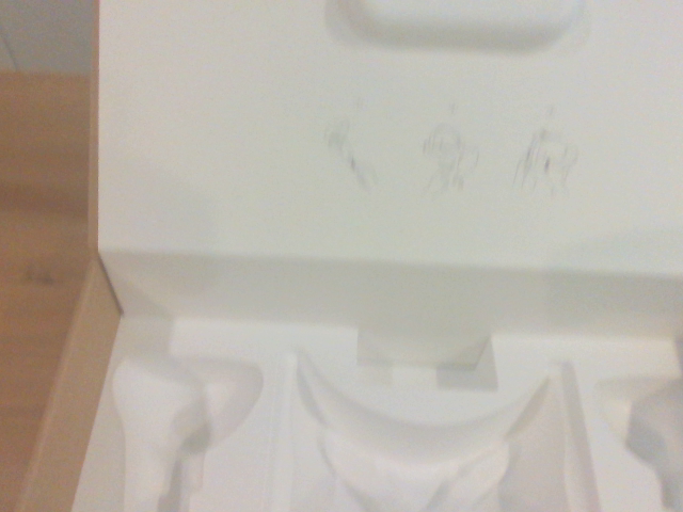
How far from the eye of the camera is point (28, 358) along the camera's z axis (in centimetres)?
52.2

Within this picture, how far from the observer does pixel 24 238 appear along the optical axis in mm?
593

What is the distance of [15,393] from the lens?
504 mm

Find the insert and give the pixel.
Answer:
(406, 428)

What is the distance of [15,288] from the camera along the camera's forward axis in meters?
0.560
